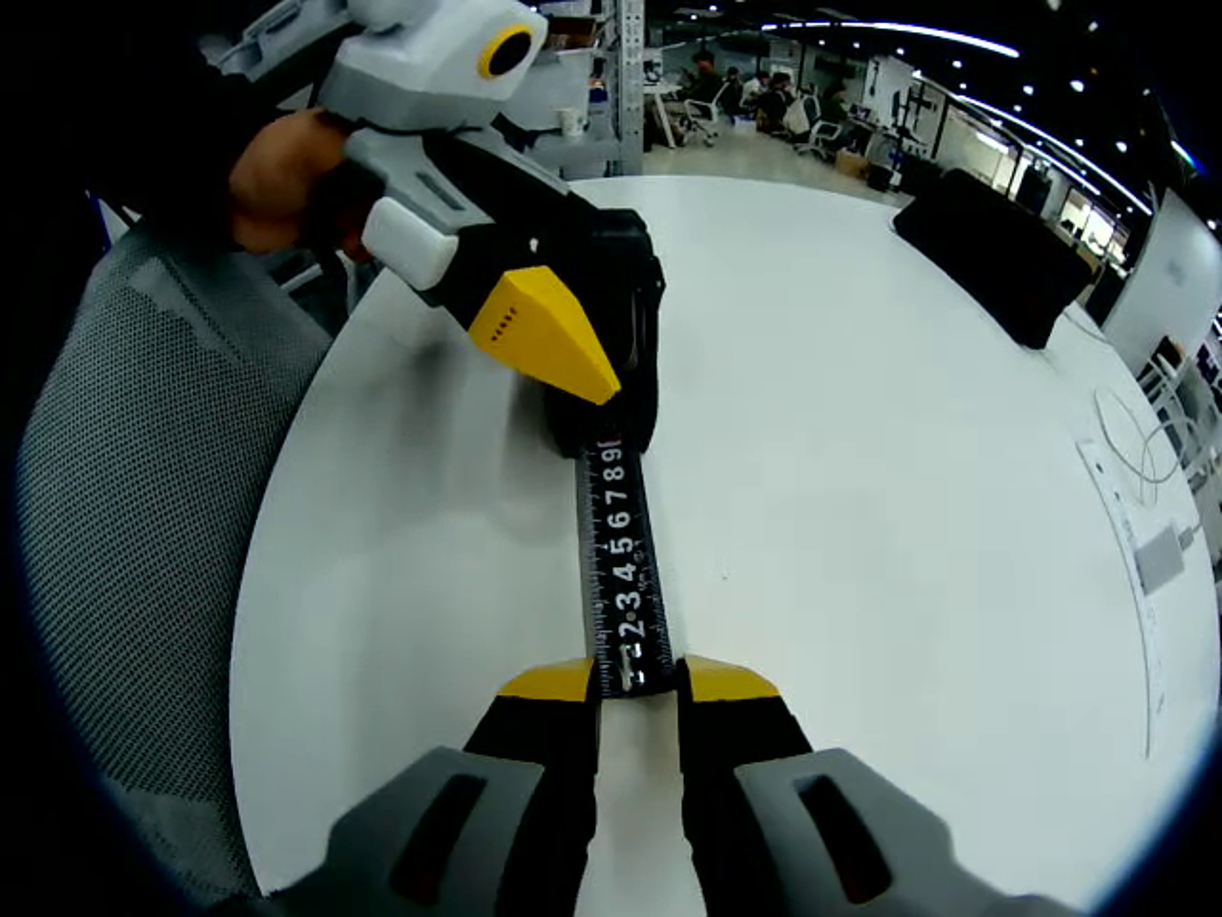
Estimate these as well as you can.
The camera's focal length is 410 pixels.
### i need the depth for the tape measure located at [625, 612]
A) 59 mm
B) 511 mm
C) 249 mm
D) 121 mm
D

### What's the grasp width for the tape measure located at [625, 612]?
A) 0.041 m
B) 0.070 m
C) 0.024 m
C

